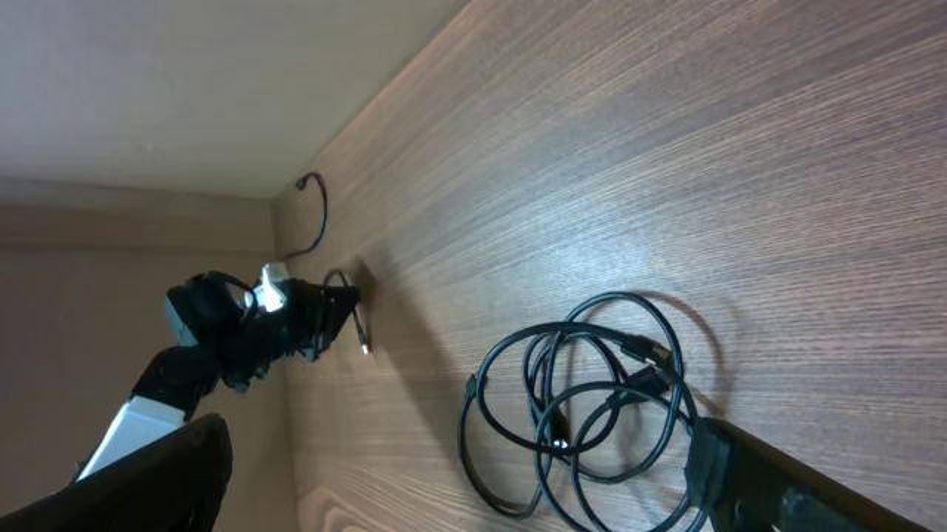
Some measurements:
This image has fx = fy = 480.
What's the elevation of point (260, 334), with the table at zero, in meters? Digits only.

0.155

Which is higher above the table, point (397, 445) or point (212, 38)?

point (212, 38)

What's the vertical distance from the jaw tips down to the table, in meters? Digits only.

0.255

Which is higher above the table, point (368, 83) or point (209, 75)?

point (209, 75)

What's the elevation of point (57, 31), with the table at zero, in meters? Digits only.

0.330

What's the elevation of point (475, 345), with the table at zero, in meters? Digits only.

0.000

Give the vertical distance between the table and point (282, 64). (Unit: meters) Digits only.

0.126

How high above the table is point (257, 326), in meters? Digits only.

0.157

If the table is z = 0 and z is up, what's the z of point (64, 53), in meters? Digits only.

0.325

